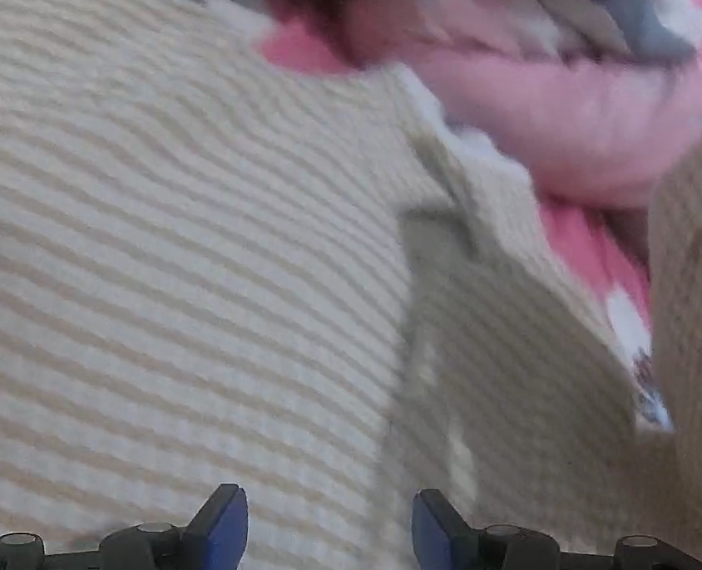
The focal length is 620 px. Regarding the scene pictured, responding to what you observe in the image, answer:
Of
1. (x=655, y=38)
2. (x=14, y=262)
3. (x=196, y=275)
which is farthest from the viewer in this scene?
(x=655, y=38)

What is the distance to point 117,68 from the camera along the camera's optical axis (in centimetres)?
26.3

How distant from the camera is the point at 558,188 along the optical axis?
0.537 meters

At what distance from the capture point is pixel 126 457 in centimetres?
18.2

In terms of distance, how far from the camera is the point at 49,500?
15.8 centimetres

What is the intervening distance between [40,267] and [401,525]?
169 mm

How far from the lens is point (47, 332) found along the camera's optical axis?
186 mm

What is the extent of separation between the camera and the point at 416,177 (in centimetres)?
39.5

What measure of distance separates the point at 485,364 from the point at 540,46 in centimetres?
28.1

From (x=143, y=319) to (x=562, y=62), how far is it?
0.420m

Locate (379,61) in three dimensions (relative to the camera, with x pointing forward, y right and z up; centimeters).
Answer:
(44.2, 2.2, 16.5)

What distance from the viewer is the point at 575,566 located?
8.7 cm

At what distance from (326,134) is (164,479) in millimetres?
220

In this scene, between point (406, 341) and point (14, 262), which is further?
point (406, 341)

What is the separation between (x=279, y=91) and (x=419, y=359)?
0.162m

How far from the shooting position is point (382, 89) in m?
0.414

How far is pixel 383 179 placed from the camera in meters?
0.369

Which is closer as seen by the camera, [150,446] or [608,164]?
[150,446]

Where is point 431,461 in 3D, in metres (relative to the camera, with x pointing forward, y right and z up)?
(0.273, 0.036, -0.079)

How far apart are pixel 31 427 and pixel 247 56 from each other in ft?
0.778

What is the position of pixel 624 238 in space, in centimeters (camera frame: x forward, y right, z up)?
(65.3, 30.4, 5.7)

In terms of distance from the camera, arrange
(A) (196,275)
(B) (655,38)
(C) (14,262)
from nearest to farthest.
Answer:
1. (C) (14,262)
2. (A) (196,275)
3. (B) (655,38)

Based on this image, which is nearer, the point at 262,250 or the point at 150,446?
the point at 150,446
